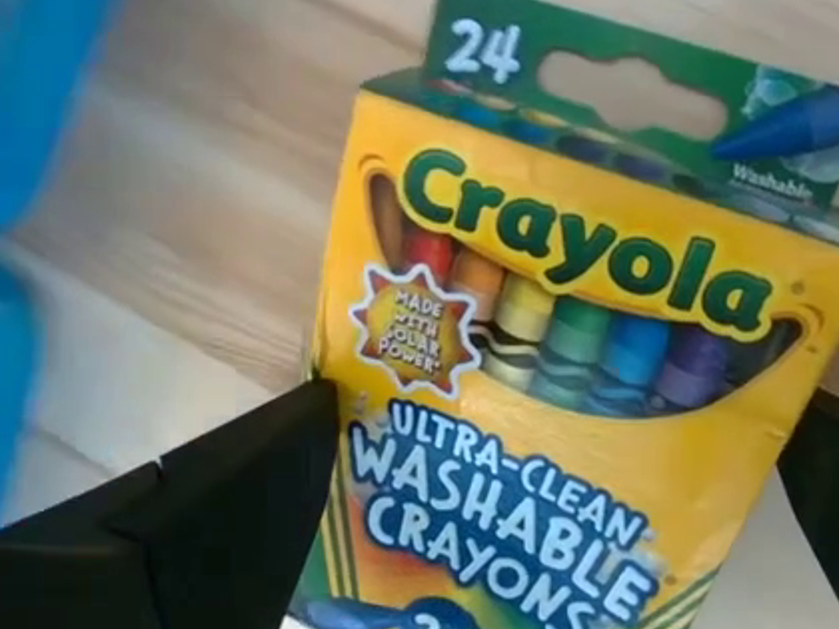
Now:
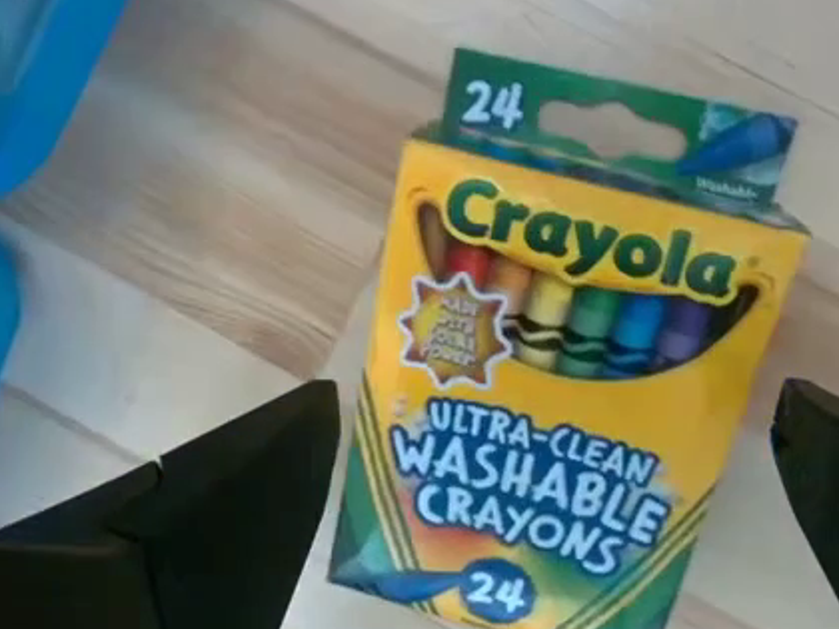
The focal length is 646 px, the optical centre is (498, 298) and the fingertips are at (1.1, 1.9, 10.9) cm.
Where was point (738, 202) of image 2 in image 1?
[785, 202]
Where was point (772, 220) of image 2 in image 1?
[827, 233]
